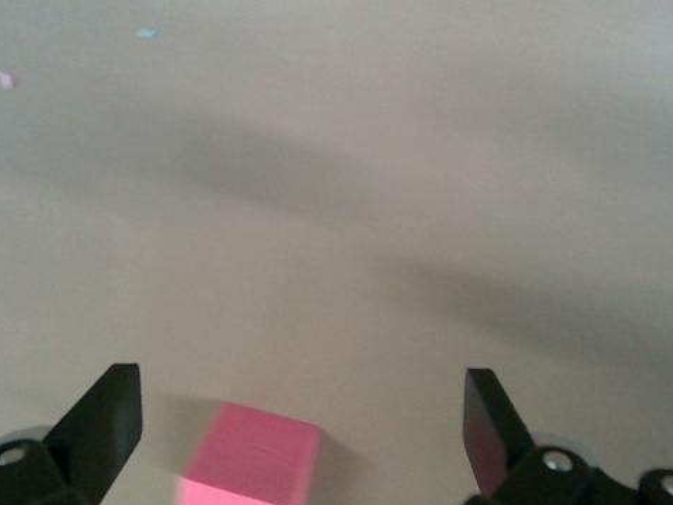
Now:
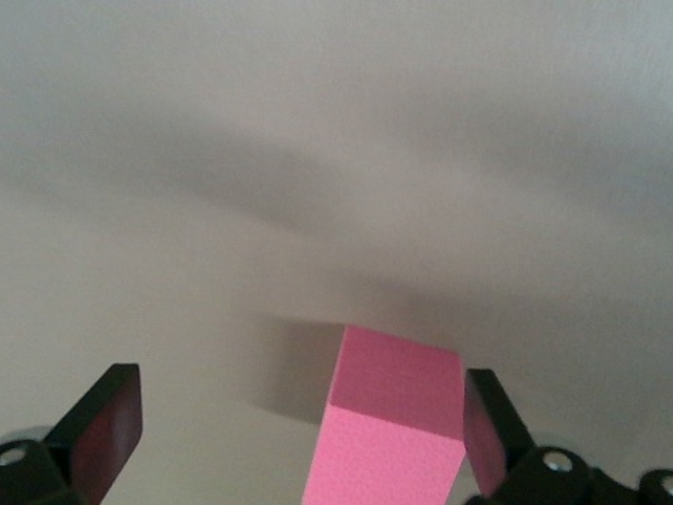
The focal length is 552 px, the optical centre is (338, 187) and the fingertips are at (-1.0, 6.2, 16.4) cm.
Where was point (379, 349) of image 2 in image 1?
[245, 424]
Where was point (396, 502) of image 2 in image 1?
out of view
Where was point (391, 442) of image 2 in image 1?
out of view
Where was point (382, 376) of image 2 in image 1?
[240, 450]
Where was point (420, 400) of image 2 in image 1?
[264, 472]
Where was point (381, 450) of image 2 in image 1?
out of view
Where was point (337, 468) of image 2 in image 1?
out of view
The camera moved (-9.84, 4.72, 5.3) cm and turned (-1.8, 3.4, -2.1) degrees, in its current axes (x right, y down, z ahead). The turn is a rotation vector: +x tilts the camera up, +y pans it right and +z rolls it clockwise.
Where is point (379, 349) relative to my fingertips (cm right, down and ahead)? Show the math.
In image 1: (245, 424)
Lens distortion: small
With the camera's turn undone = (245, 424) rotated by (1.8, -3.4, 2.1) degrees = (204, 402)
Shift in x = 204 - 379 = -175 px
Pixels from centre = 204 - 338 = -134 px
Depth = (focal length * move right - pixels from centre * move ahead) / shift = (552 * (-9.84) - (-134) * 5.3) / (-175) = (-5431.68 - (-710.2)) / (-175) = -4721.48 / (-175) = 27.0 cm
Right of the camera = (x - centre x) * depth / focal length = (379 - 338) * 27.0 / 552 = 2.0 cm
Down from the camera = (y - centre y) * depth / focal length = (349 - 187) * 27.0 / 552 = 7.9 cm
Offset = (right, down, depth) - fingertips = (2.0, 7.9, 27.0) - (-1.0, 6.2, 16.4) = (3.0, 1.7, 10.6) cm
Between the fingers? no
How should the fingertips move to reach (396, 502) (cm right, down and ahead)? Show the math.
In image 1: out of view, so can't triangulate
Depth by eye ≈ 23.9 cm
Right of the camera ≈ 2.6 cm
Down from the camera ≈ 13.8 cm
Offset = (right, down, depth) - fingertips = (2.6, 13.8, 23.9) - (-1.0, 6.2, 16.4) = (3.6, 7.6, 7.5) cm
Between the fingers? no
